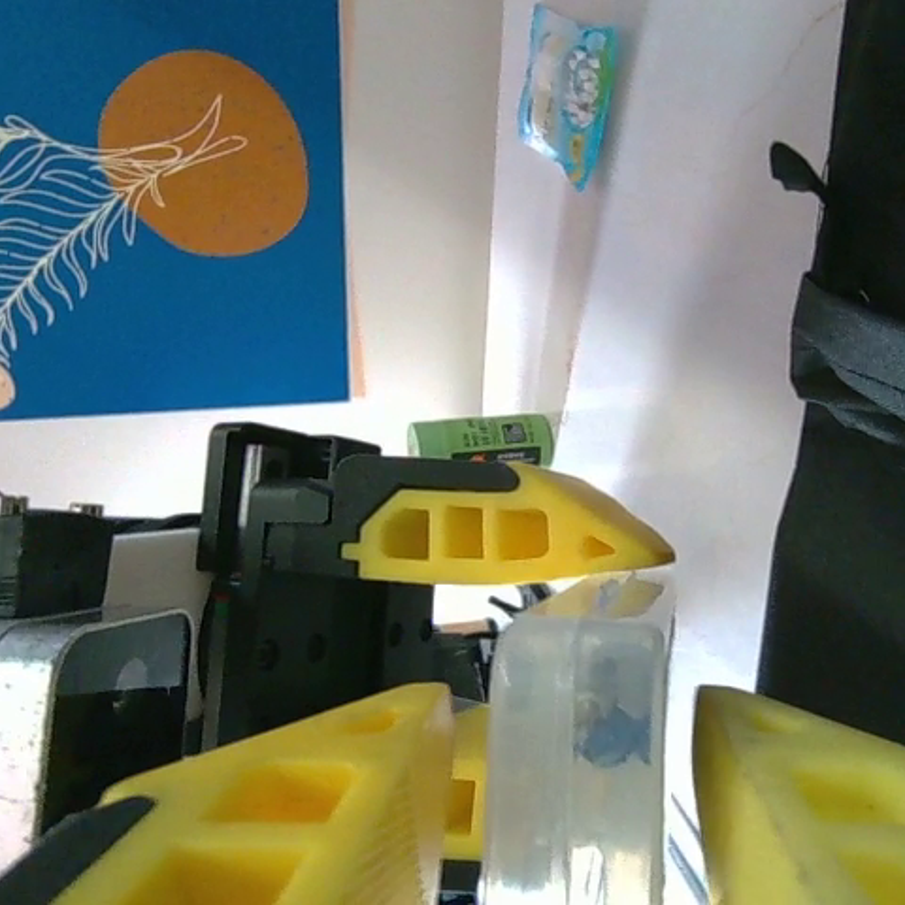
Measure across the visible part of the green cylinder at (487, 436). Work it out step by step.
Real size ≈ 11.3 cm
Opposite edges: (408, 430), (552, 441)
Size in the image = sqrt((552 - 408)^2 + (441 - 430)^2) = 144 px
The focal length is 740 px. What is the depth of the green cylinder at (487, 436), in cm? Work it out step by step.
Depth = focal length * real size / size in the image = 740 * 11.3 / 144 = 58.1 cm
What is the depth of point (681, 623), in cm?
42.5
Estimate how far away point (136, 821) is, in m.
0.06
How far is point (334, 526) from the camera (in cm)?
15.7
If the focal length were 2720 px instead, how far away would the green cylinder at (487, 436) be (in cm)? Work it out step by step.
Depth = focal length * real size / size in the image = 2720 * 11.3 / 144 = 213.4 cm
